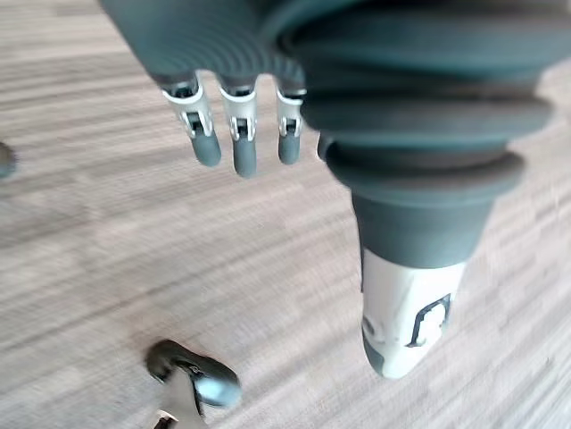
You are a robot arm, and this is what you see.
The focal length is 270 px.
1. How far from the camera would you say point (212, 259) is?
Point (212, 259) sits about 55.8 cm away.
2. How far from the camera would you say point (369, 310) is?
Point (369, 310) sits about 15.2 cm away.
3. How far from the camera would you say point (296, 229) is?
Point (296, 229) sits about 62.2 cm away.
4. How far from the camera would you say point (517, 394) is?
Point (517, 394) sits about 82.7 cm away.
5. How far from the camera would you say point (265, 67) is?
Point (265, 67) sits about 10.0 cm away.
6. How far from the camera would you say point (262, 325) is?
Point (262, 325) sits about 57.8 cm away.
